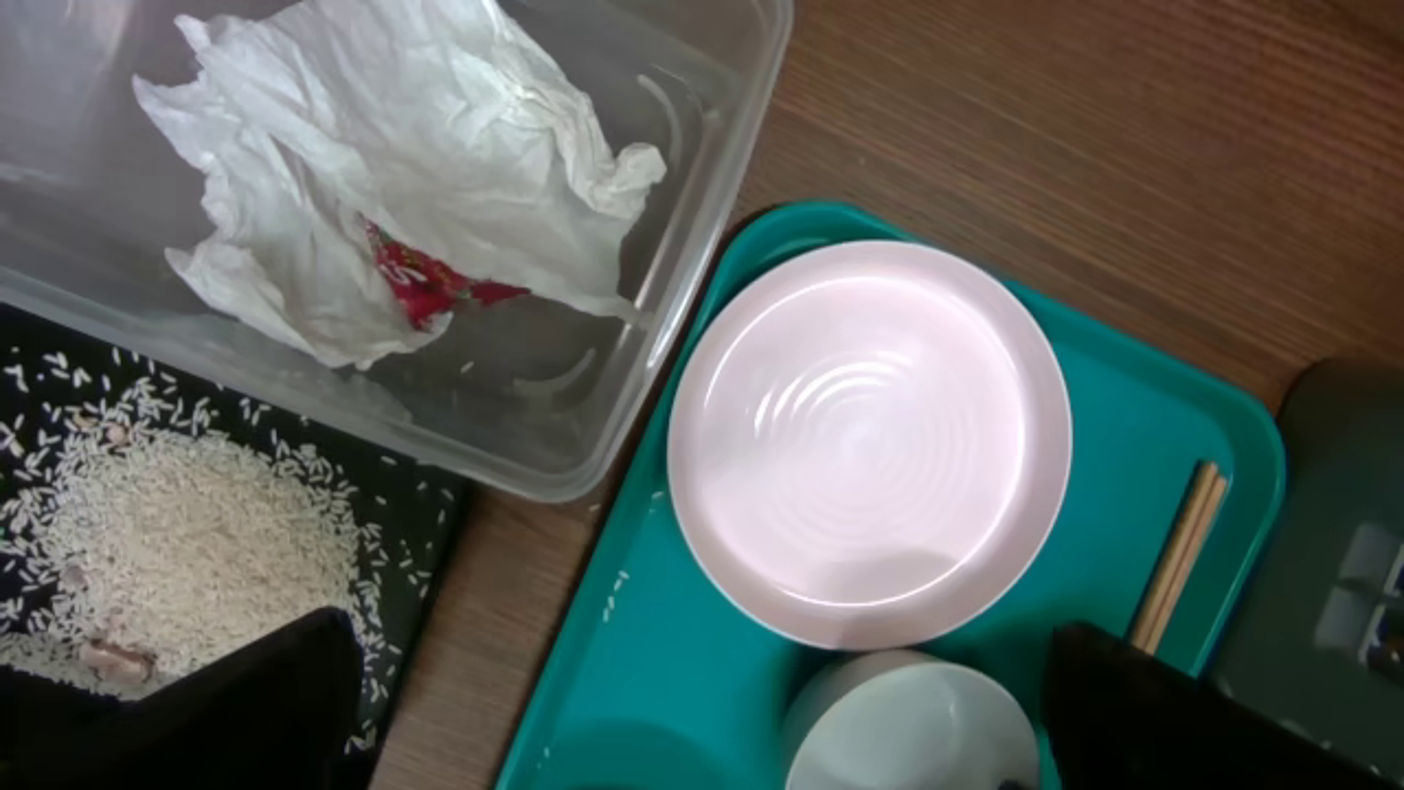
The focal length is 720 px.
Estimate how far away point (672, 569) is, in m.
0.337
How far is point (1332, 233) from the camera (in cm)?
35.6
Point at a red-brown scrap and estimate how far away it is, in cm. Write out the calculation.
Position in the image: (119, 659)
Endpoints: (78, 651), (147, 675)
Size in the image = √((147 - 78)² + (675 - 651)²) = 73 px
Physical size ≈ 3.0 cm
Depth = focal length × physical size / size in the image = 720 × 3.0 / 73 = 29.6 cm
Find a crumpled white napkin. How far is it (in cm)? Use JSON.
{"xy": [395, 152], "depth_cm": 26.1}
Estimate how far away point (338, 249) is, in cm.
27.8
